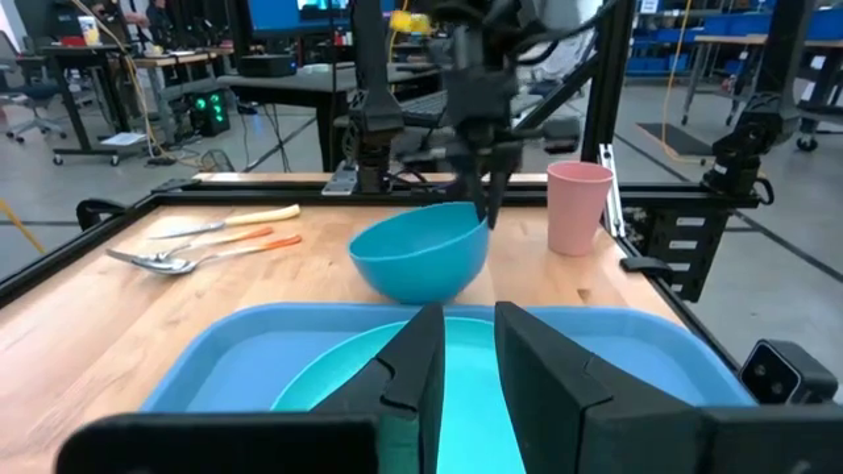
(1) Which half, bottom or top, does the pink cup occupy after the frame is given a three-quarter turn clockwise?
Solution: top
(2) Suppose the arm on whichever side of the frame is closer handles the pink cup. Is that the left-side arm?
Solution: no
